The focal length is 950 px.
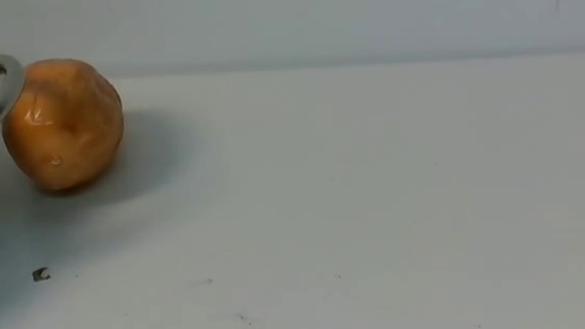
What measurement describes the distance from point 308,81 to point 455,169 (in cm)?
12.9

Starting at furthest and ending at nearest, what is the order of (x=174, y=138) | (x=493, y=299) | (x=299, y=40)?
(x=299, y=40), (x=174, y=138), (x=493, y=299)

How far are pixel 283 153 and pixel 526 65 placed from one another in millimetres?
161

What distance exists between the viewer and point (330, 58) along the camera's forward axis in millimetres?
595

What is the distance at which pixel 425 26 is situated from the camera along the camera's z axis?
0.581 metres

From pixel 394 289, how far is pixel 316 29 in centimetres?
22.5

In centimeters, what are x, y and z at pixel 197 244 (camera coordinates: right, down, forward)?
(-4.5, 3.8, 44.6)

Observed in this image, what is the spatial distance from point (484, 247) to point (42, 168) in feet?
0.699

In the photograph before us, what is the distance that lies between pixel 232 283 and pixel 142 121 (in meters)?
0.165

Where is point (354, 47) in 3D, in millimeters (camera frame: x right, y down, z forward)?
(38, -72, 591)

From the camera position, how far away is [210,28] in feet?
1.928

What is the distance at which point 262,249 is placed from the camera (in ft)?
1.439

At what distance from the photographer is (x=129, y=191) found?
19.22 inches

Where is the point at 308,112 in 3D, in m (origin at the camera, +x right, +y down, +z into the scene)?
(0.009, -0.029, 0.541)

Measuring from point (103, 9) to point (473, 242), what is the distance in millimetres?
281

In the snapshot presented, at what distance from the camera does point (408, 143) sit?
505 millimetres

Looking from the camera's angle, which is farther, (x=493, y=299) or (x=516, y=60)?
(x=516, y=60)

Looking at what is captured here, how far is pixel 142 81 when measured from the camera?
1.954ft

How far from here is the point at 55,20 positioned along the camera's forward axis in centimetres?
58.9

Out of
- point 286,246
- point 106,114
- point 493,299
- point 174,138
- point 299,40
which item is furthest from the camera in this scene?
point 299,40

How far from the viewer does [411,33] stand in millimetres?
584

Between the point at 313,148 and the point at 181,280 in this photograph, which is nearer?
the point at 181,280

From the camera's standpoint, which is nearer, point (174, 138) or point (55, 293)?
point (55, 293)
